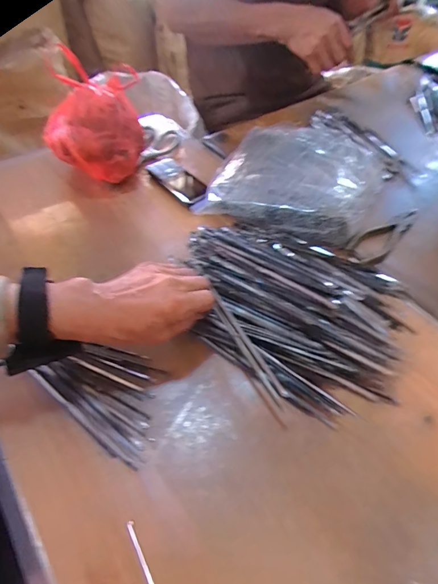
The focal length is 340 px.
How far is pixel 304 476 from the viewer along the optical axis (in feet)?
1.06

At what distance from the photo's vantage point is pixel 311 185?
489 millimetres

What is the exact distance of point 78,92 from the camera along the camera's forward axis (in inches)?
20.69

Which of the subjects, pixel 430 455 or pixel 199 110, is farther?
pixel 199 110

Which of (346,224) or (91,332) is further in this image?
(346,224)

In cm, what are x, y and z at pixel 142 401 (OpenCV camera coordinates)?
(-7.9, 11.4, 35.7)

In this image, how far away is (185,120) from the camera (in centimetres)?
86.6

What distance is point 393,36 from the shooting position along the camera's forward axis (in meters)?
1.41

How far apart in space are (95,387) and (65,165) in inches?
15.75

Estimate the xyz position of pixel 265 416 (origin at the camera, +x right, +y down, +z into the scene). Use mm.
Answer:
(48, 127, 352)

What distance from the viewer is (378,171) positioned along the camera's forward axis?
21.25 inches

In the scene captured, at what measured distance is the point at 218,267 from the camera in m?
0.41

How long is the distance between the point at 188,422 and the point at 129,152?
15.76 inches

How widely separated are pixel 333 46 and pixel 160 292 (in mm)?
675

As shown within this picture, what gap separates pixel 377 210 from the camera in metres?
0.52

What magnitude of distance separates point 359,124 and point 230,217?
0.40 metres

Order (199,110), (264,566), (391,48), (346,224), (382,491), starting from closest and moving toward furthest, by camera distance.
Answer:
(264,566) < (382,491) < (346,224) < (199,110) < (391,48)

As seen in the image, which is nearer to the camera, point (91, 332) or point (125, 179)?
point (91, 332)

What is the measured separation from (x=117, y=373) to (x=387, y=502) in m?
0.29

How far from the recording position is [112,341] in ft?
1.06

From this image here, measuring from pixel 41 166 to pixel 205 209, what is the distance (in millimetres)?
289

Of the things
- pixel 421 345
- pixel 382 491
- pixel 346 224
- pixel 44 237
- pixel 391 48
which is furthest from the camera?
pixel 391 48

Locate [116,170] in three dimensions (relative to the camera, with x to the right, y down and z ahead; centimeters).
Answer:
(-16.0, -19.0, 53.9)
